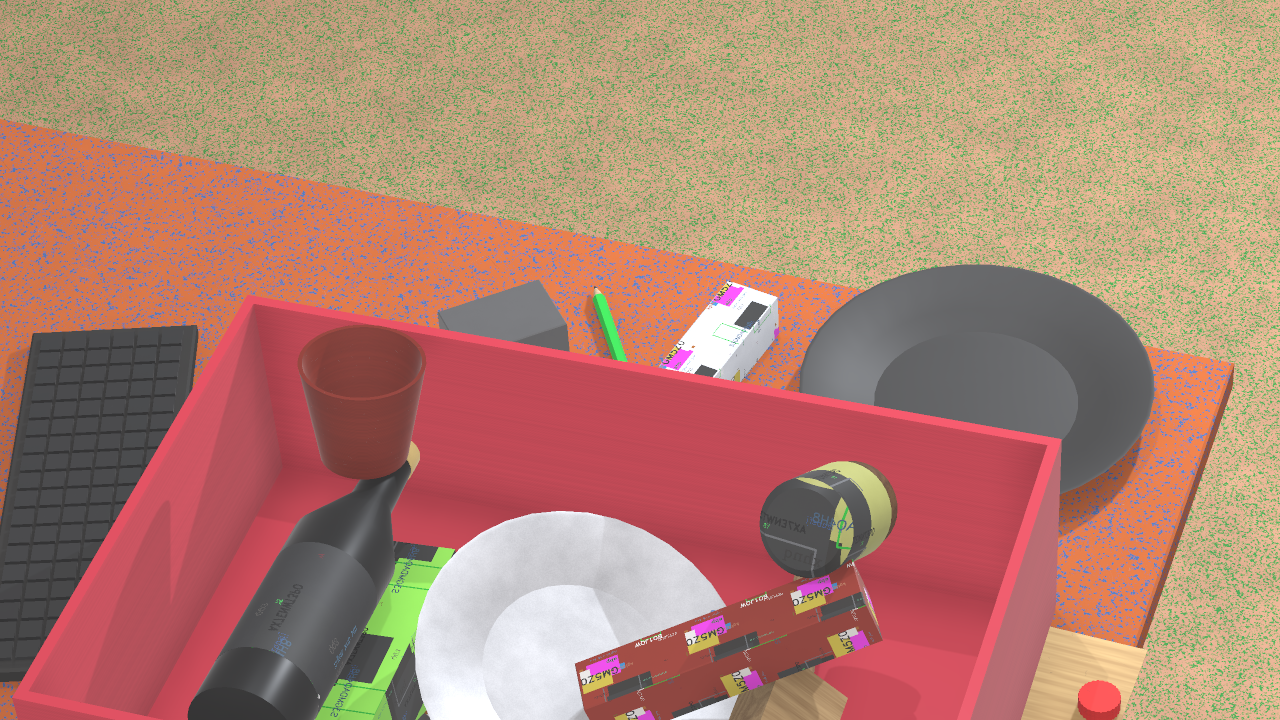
[INFO] nearer of the jar near column 827, row 518 and the plate near column 992, row 359: jar
[INFO] estimated 3D distance, the jar near column 827, row 518 to the cap near column 1099, row 701 (feet): 0.8
[INFO] point column 490, row 620 depth estimate (feet): 7.8
[INFO] depth to the cup near column 362, row 397 (feet): 8.2
[INFO] depth at the cap near column 1099, row 701 (feet): 7.9
